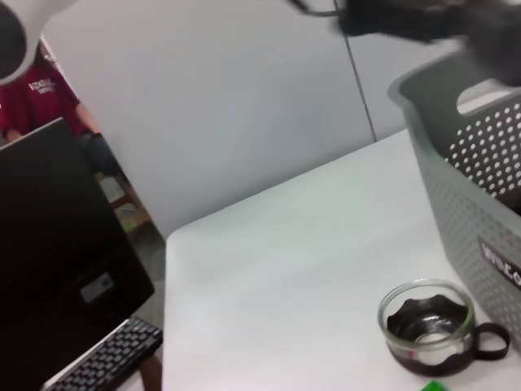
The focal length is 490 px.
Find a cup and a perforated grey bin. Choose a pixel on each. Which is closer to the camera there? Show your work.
Cup: at (431, 330), depth: about 42.1 cm
Perforated grey bin: at (467, 152), depth: about 49.0 cm
Depths: 42.1 < 49.0
Closer to the camera: cup
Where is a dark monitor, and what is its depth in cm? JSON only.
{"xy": [75, 278], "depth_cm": 73.8}
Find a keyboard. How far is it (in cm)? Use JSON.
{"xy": [118, 358], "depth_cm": 85.6}
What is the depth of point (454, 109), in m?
0.47
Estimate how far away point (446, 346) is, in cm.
37.1
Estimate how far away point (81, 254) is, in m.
0.74
